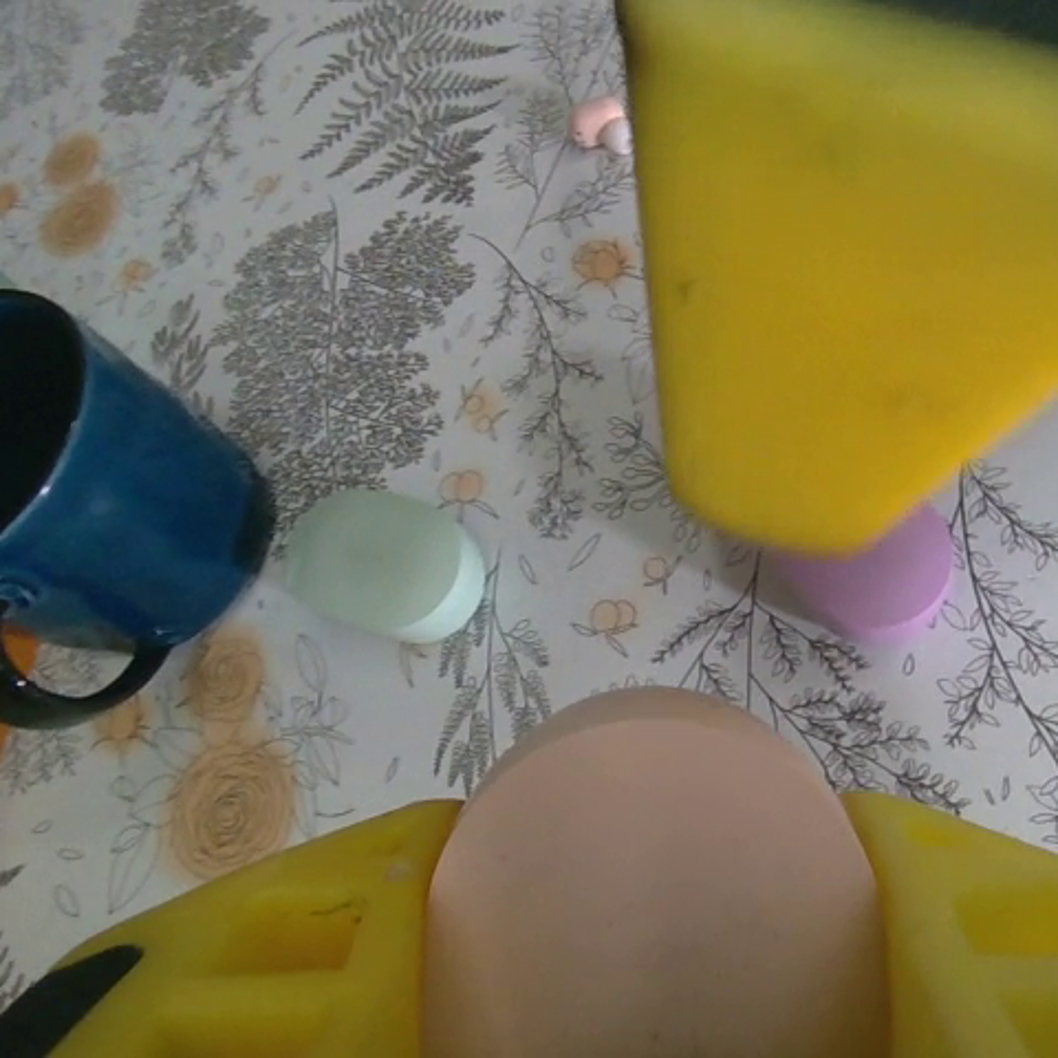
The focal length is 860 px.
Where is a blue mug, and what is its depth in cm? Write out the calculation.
Location: (98, 519)
Endpoints: (101, 342), (101, 710)
Span in pixels = 710 - 342 = 368 px
Actual span: about 9.8 cm
Depth = focal length * actual span / span in pixels = 860 * 9.8 / 368 = 22.9 cm
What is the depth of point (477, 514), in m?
0.275
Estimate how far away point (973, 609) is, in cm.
22.9
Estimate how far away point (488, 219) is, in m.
0.321
